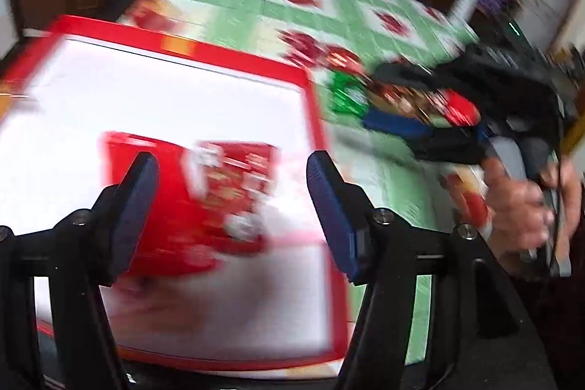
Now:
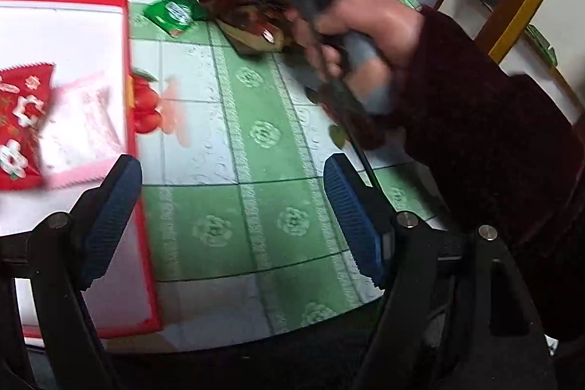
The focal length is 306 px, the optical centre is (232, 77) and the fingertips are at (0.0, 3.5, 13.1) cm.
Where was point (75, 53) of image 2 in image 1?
[264, 126]
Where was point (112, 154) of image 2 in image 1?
[318, 225]
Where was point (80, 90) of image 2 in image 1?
[284, 167]
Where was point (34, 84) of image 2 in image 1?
[260, 163]
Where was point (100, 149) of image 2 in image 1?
[308, 221]
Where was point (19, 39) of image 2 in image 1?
[208, 103]
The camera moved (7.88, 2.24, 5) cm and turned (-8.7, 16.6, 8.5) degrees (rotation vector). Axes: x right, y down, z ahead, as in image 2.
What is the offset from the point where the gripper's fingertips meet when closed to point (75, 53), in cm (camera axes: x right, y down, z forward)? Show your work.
In image 1: (264, 126)
Lens distortion: too large to triangulate
Estimated depth: about 21.4 cm
Right of the camera: about -12.1 cm
Down from the camera: about -1.9 cm
From the fingertips = (right, down, depth) - fingertips = (-12.1, -1.9, 21.4) - (0.0, 3.5, 13.1) = (-12.1, -5.4, 8.3) cm
Between the fingers? no
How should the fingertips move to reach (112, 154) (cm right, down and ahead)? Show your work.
In image 1: (318, 225)
Lens distortion: too large to triangulate
Estimated depth: about 15.8 cm
Right of the camera: about -6.7 cm
Down from the camera: about 4.3 cm
From the fingertips = (right, down, depth) - fingertips = (-6.7, 4.3, 15.8) - (0.0, 3.5, 13.1) = (-6.7, 0.8, 2.7) cm
Between the fingers? no
